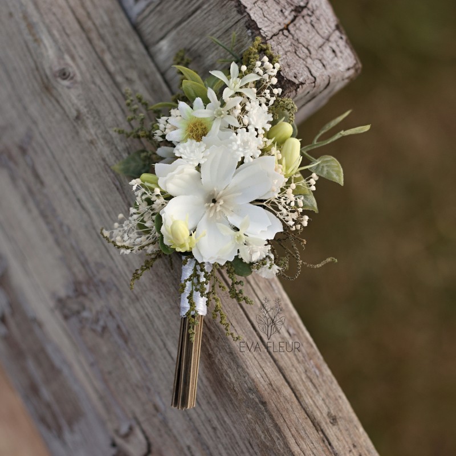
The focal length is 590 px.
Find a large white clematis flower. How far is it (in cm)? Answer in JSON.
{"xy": [221, 200], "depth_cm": 22.2}
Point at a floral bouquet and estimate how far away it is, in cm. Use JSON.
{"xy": [221, 190], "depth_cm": 22.3}
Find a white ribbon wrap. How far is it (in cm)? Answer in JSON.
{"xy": [188, 289], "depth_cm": 23.9}
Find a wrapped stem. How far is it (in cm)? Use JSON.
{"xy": [189, 340], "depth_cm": 24.0}
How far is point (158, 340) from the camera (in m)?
0.283
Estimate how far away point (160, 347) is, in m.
0.283
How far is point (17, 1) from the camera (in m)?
0.276
